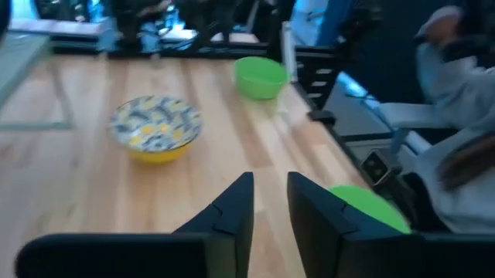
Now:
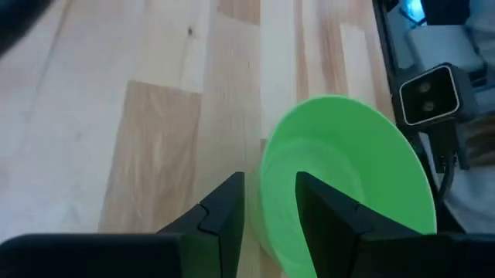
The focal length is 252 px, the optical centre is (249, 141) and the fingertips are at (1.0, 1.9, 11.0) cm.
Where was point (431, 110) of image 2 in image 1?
[380, 173]
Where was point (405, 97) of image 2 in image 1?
[366, 171]
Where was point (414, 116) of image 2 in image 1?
[375, 178]
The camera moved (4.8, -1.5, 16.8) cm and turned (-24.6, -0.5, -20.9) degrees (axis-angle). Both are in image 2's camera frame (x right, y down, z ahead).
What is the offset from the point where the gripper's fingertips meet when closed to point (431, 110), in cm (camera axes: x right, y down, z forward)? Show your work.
Same point in image 1: (380, 173)
Lens distortion: small
With the camera's turn undone = (380, 173) rotated by (24.6, 0.5, 20.9) degrees = (382, 111)
Parallax in x = 382 - 431 = -49 px
Pixels from centre = 382 - 249 = 133 px
Depth = (focal length · move right - pixels from centre · move ahead) / parallax = (252 · 4.8 - 133 · 16.8) / (-49) = (1209.6 - 2234.4) / (-49) = -1024.8 / (-49) = 20.9 cm
Right of the camera ≈ 15.4 cm
Down from the camera ≈ -2.6 cm
Offset = (right, down, depth) - fingertips = (15.4, -2.6, 20.9) - (1.0, 1.9, 11.0) = (14.4, -4.5, 9.9) cm
Would the fingertips close on that exact spot? no
